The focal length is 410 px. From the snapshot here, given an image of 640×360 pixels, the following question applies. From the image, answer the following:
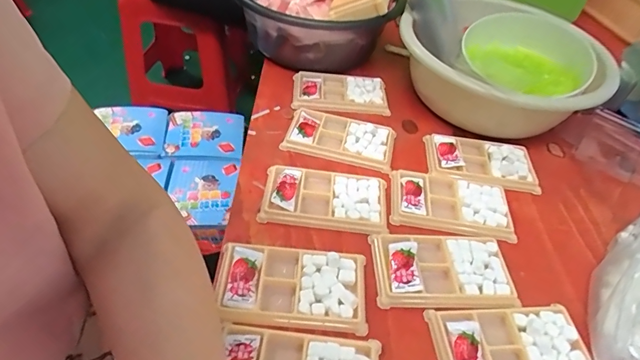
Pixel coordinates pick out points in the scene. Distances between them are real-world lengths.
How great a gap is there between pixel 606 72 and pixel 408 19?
268 millimetres

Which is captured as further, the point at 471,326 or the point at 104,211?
the point at 471,326

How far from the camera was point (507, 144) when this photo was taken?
52.4 cm

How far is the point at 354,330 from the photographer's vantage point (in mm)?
354

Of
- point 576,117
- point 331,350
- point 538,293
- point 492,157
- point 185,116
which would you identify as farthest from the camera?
point 185,116

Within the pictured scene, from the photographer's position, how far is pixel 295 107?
56.8 centimetres

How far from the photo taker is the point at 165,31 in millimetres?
1742

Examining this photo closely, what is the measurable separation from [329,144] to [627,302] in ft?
1.119

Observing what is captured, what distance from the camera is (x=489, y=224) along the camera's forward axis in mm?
447

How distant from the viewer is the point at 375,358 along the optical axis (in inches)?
13.28

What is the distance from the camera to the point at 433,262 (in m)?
0.403

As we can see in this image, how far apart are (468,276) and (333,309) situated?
0.138 metres

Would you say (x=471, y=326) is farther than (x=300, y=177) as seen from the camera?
No

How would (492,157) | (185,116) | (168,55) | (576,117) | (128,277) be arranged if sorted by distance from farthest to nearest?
(168,55) > (185,116) > (576,117) > (492,157) > (128,277)

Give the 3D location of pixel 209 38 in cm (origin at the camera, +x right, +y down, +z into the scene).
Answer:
(-34.8, -44.8, 128.4)

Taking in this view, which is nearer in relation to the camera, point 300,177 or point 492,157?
point 300,177

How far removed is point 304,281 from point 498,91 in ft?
0.984

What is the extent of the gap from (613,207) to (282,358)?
0.424m

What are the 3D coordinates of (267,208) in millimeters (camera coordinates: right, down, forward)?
(-55, 30, 427)

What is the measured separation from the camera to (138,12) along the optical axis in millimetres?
1171

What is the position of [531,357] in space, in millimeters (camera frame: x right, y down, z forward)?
(181, 152, 347)

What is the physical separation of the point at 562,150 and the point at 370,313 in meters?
0.375

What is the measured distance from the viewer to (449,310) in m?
0.370
